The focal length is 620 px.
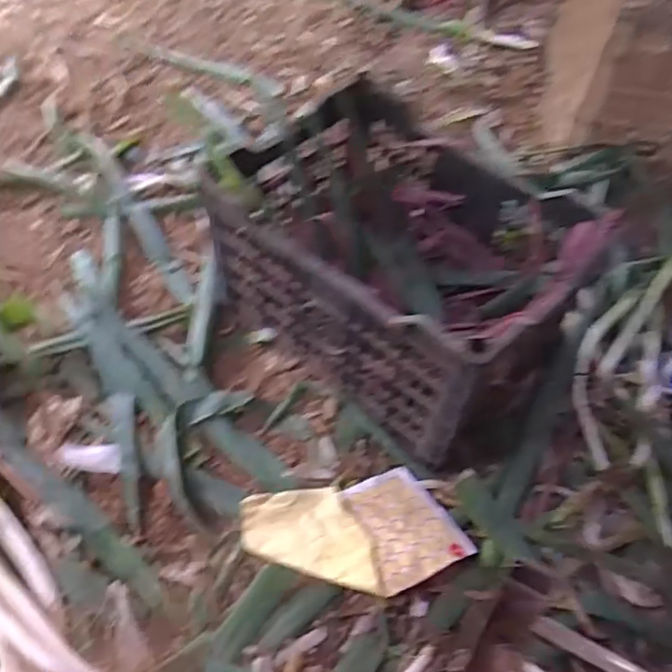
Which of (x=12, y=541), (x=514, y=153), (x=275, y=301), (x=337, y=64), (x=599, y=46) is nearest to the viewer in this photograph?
(x=12, y=541)

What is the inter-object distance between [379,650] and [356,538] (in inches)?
5.22

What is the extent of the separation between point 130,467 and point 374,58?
1.119m

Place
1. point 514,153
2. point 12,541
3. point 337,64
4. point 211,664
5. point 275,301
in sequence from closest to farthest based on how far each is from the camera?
point 211,664 < point 12,541 < point 275,301 < point 514,153 < point 337,64

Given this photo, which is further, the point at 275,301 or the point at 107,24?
the point at 107,24

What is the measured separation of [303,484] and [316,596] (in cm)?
14.9

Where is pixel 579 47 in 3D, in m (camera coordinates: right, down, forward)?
(0.471, -0.548, 1.263)

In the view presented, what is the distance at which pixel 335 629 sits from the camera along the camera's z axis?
72.8 cm

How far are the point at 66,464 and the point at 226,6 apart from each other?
4.221ft

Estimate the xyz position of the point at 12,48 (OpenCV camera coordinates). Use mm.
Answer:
(-724, -633, 1493)

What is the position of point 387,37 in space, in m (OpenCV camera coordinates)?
(0.124, -0.695, 1.562)

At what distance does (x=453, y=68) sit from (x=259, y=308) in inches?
34.11

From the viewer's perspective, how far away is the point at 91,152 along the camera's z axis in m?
1.232

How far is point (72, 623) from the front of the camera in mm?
705

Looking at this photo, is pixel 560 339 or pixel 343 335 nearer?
pixel 343 335

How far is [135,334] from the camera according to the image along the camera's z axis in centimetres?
95.0

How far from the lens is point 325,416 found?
89.6 centimetres

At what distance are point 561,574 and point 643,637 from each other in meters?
0.149

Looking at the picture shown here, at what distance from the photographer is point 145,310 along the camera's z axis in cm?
102.4

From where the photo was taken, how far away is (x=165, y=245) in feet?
3.517

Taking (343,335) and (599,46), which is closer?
(343,335)

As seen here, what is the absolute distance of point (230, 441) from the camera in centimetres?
86.8

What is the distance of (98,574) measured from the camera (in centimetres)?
74.8
